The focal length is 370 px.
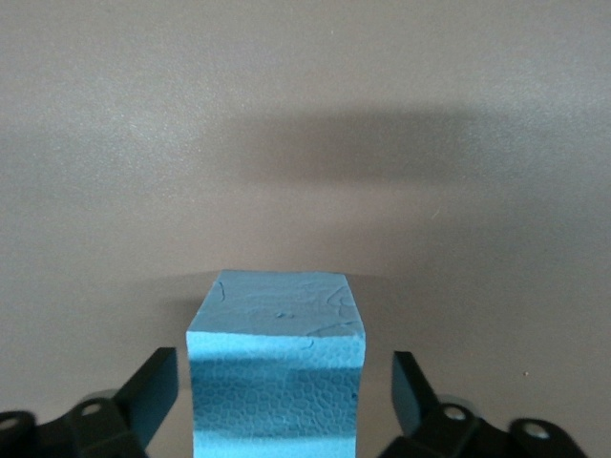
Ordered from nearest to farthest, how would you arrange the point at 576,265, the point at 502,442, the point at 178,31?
the point at 502,442, the point at 178,31, the point at 576,265

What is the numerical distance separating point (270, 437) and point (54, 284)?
123 millimetres

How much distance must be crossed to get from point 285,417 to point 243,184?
0.307ft

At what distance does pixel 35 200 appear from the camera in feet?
0.527

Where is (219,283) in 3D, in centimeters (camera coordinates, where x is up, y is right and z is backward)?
(-2.1, -3.7, -15.4)

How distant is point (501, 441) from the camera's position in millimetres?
101

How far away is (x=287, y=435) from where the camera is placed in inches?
4.82

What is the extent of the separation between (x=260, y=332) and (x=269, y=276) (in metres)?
0.051

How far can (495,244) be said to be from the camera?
0.171 m

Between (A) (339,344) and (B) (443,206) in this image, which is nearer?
(A) (339,344)

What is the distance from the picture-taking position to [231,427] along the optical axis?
4.77 inches

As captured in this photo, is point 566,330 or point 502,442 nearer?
point 502,442

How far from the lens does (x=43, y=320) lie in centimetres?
17.4

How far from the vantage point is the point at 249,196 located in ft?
0.534

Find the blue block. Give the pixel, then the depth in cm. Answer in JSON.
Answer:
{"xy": [277, 383], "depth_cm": 11.7}

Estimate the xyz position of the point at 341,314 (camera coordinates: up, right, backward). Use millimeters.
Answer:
(-28, 11, -129)

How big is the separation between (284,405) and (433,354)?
0.311 ft

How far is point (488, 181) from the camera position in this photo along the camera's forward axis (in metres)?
0.164
